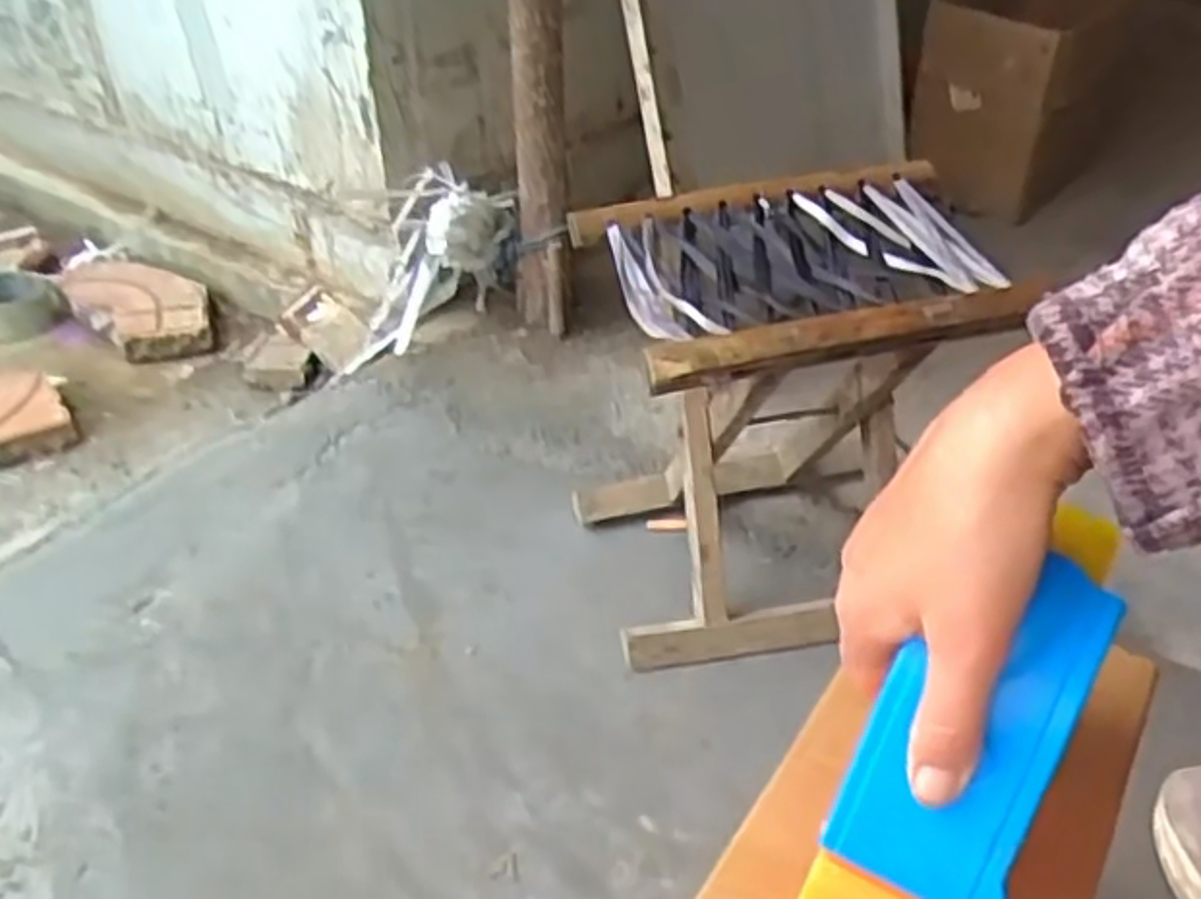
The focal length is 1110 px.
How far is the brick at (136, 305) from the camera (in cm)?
125.1
